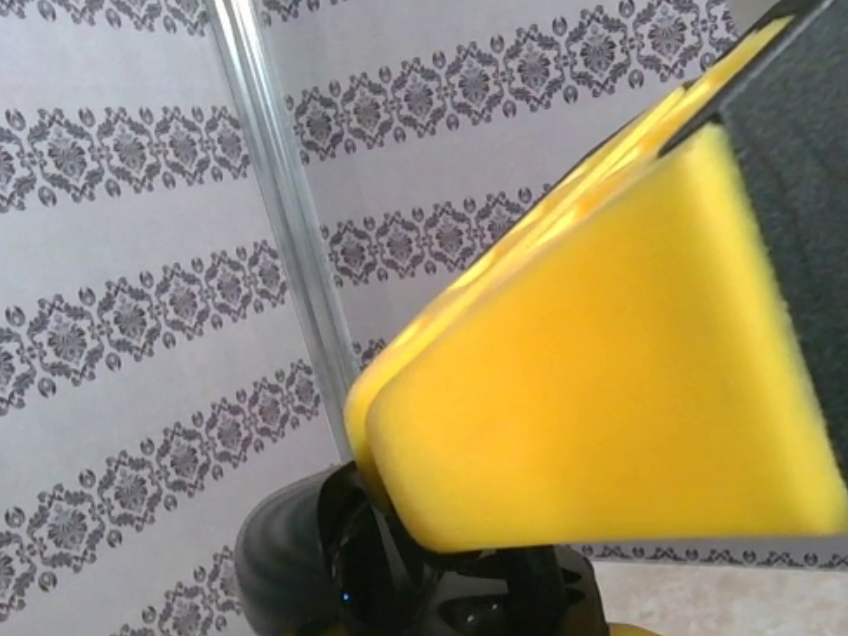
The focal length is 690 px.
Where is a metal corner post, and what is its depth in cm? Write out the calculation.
Location: (252, 79)
Edge pixels: (272, 225), (315, 213)
Span in the image = √((315 − 272)² + (225 − 213)²) = 45 px
Physical span ≈ 4.8 cm
Depth = focal length × physical span ÷ span in the image = 690 × 4.8 ÷ 45 = 73.6 cm
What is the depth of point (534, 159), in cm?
63.8
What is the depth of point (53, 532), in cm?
51.5
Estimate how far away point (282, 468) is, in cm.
73.9
